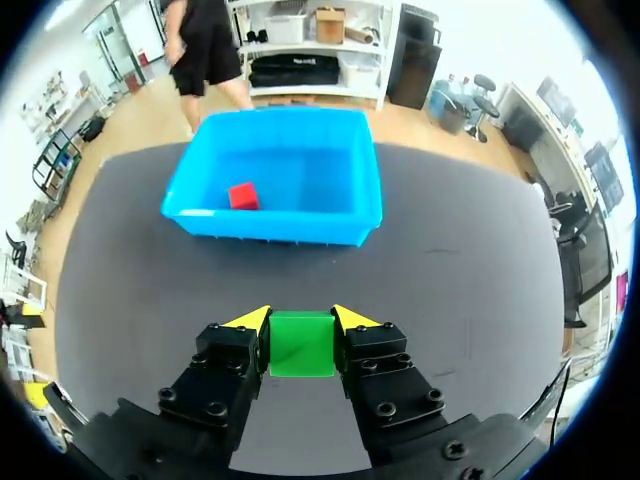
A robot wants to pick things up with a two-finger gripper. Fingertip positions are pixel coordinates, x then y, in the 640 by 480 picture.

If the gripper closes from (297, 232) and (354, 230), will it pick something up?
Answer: No

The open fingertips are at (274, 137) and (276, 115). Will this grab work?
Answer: Yes

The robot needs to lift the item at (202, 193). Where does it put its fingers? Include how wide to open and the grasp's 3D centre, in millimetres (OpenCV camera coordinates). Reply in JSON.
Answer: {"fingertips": [[265, 251], [269, 208]], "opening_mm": 47, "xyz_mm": [-41, -4, 210]}

